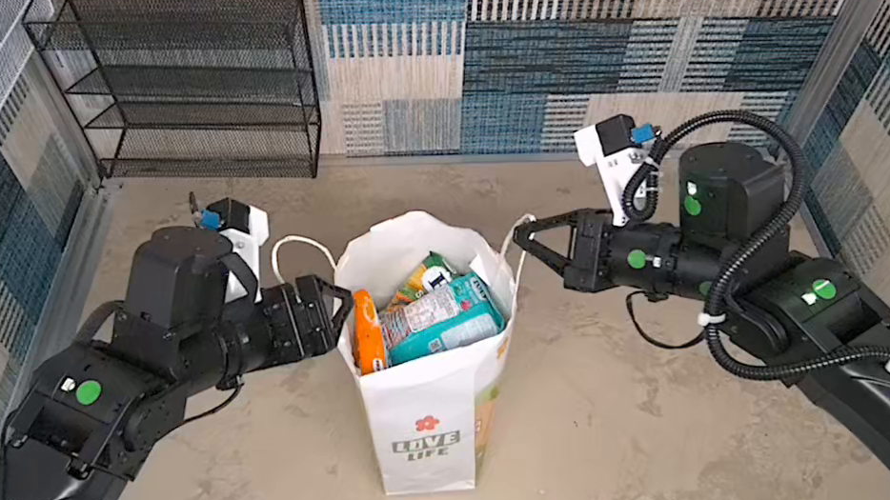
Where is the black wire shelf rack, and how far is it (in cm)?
(170, 69), 112.4 cm
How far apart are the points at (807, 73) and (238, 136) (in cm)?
94.1
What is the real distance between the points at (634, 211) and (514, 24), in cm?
57.9
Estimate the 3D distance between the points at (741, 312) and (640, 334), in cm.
11.9
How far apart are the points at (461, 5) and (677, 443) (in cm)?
67.6
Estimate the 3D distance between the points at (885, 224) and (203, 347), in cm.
97.8
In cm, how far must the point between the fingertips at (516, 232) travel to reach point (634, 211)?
12.0
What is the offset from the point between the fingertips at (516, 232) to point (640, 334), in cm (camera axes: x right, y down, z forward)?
9.6, 8.6, -6.6
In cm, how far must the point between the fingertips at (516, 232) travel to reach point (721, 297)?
21.2
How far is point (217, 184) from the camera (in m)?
1.217
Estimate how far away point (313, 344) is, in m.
0.605
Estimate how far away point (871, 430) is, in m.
0.476
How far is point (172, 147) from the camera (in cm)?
124.1
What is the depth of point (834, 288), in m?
0.500
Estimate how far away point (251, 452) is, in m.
0.912
